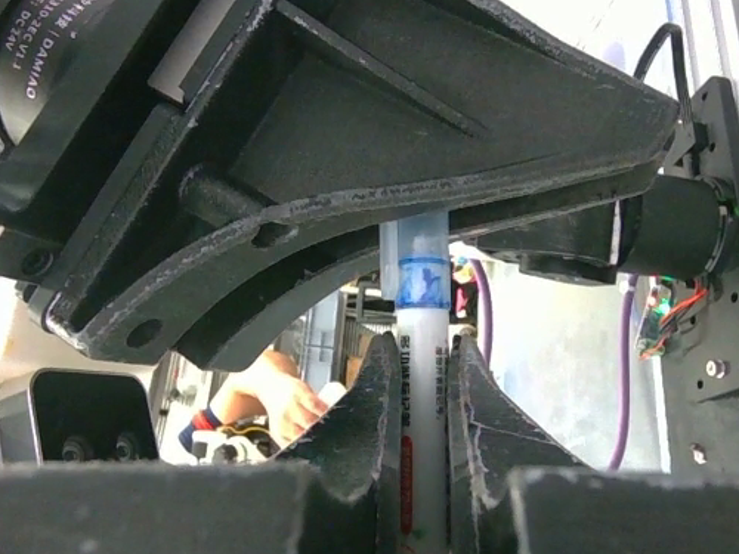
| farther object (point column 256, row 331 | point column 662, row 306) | Point column 662, row 306. |
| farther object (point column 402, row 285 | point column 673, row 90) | Point column 673, row 90. |
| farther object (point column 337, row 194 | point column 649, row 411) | Point column 649, row 411. |
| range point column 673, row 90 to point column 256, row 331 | 15.5 inches. |
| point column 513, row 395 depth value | 28.1 inches. |
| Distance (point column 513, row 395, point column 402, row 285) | 24.4 inches. |
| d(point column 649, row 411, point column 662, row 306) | 3.0 inches. |
